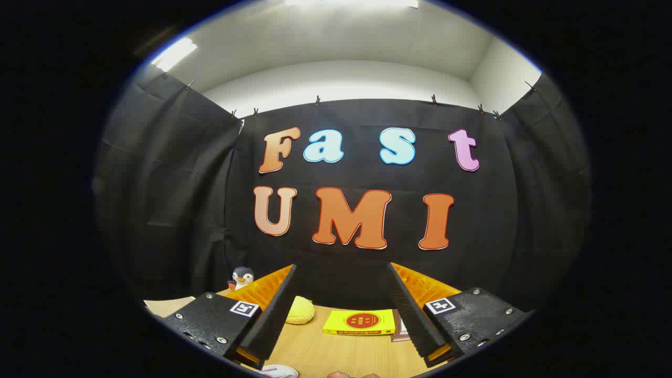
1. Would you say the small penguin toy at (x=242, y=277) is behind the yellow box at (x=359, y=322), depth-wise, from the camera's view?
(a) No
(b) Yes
b
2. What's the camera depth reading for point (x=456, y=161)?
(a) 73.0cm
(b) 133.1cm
a
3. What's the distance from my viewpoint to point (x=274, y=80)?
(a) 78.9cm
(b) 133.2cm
b
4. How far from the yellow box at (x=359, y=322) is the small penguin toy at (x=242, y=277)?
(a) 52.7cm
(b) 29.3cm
a
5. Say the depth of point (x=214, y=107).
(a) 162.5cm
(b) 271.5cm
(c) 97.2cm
c
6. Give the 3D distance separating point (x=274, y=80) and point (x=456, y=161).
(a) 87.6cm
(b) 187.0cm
b
